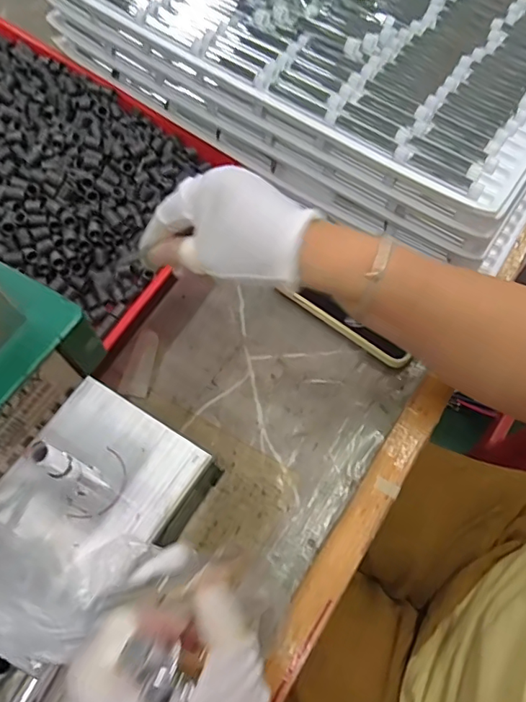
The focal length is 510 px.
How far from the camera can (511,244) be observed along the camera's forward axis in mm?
472

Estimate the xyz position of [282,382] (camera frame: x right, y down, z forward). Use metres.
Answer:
(0.019, 0.028, 0.458)

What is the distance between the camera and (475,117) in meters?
0.414

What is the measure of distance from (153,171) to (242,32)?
0.149m

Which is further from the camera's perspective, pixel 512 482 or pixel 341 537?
pixel 512 482

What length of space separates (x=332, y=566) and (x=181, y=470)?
129 millimetres

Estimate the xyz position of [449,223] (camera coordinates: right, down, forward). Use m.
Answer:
(0.152, -0.104, 0.405)

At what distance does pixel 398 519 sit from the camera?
475 mm

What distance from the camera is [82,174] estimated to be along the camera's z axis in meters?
0.484

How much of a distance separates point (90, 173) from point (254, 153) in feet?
0.501

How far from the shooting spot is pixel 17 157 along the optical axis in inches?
19.20

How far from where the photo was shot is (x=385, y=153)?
39.7cm

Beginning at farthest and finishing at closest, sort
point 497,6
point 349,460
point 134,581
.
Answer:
point 497,6 > point 349,460 > point 134,581

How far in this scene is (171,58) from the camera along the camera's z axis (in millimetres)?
471

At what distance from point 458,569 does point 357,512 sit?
14.1cm

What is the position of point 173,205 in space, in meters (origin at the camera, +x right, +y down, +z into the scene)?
(-0.057, -0.094, 0.338)

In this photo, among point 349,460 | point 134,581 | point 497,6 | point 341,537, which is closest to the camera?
point 134,581

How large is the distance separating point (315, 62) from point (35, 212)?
0.279 meters

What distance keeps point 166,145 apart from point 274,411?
29.0cm

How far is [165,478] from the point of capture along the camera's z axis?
0.376 metres

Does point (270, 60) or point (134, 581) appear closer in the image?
point (134, 581)

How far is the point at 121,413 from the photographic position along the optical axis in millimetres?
397

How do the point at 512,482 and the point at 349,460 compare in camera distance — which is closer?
the point at 349,460
